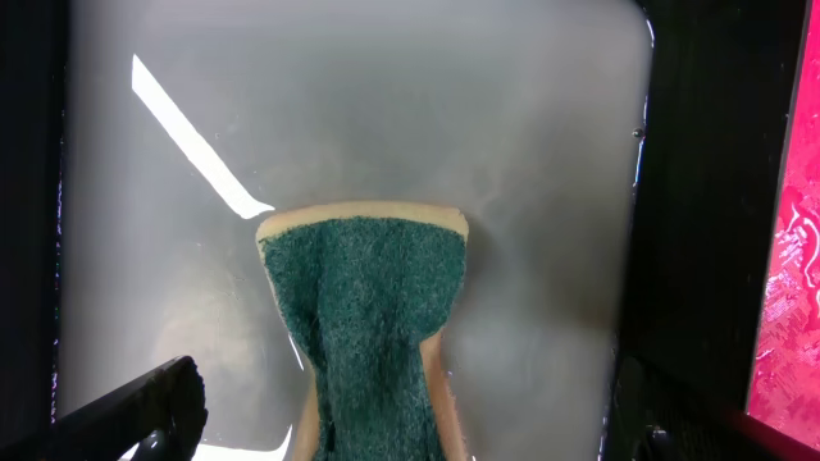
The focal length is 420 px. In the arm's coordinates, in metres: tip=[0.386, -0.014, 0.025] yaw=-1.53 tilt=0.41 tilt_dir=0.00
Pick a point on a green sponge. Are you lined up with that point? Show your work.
Green sponge: at (372, 307)
Where the gripper would land: (406, 360)
Offset right in the image ≈ -0.008 m
Offset up in the image ≈ 0.013 m
Image right, in the arm's axes = (cos(yaw), sin(yaw)) = (cos(-1.53), sin(-1.53)) = (0.041, -0.999)
Image up, in the arm's axes = (-sin(yaw), cos(yaw)) = (0.999, 0.041)
Move = offset right × image right + offset up × image up = -0.008 × (0.041, -0.999) + 0.013 × (0.999, 0.041) = (0.013, 0.009) m
Target = tip + move = (0.386, -0.014) + (0.013, 0.009) = (0.399, -0.005) m
Length of the move = √(0.013² + 0.009²) = 0.016 m
Lined up (within 0.02 m)? 0.016 < 0.02, so yes
